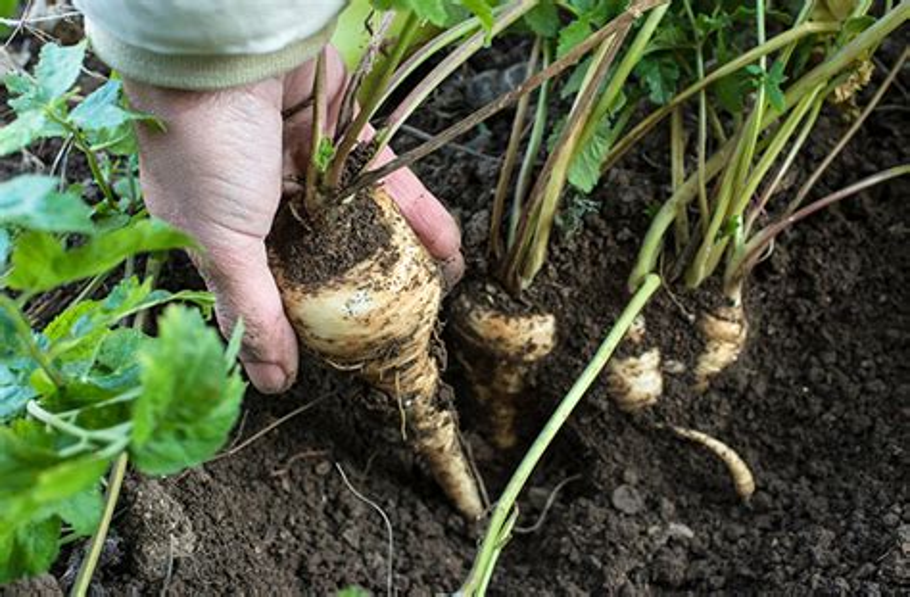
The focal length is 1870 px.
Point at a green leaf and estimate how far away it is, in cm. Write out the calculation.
Location: (89, 256)
Edge pixels: (10, 273), (183, 233)
Size in the image = sqrt((183 - 10)**2 + (273 - 233)**2) = 178 px
Physical size ~ 6.1 cm
Depth = focal length * physical size / size in the image = 1870 * 6.1 / 178 = 64.1 cm
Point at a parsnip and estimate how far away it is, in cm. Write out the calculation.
Location: (388, 342)
Edge pixels: (361, 196), (473, 515)
Size in the image = sqrt((473 - 361)**2 + (515 - 196)**2) = 338 px
Physical size ~ 16.3 cm
Depth = focal length * physical size / size in the image = 1870 * 16.3 / 338 = 90.2 cm
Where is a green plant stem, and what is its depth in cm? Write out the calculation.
Location: (555, 175)
Edge pixels: (511, 290), (626, 12)
Size in the image = sqrt((626 - 511)**2 + (290 - 12)**2) = 301 px
Physical size ~ 15.3 cm
Depth = focal length * physical size / size in the image = 1870 * 15.3 / 301 = 95.1 cm
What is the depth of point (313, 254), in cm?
87.2
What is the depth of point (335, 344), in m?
0.901
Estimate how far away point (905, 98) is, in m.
1.051
